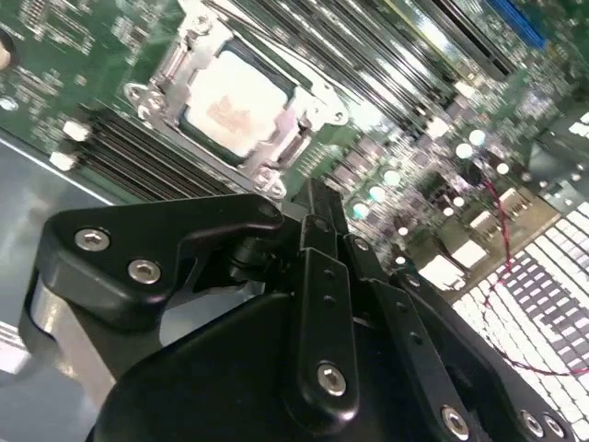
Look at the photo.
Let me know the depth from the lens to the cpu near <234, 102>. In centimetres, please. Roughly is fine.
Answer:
19 cm
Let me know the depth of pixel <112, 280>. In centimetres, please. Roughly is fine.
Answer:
6 cm
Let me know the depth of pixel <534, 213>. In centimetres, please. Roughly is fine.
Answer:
20 cm
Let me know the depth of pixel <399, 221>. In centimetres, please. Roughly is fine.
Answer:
23 cm
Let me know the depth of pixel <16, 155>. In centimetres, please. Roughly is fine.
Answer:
20 cm
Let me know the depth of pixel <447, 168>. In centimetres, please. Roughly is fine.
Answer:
21 cm
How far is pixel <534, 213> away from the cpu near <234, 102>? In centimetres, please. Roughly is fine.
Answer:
17 cm
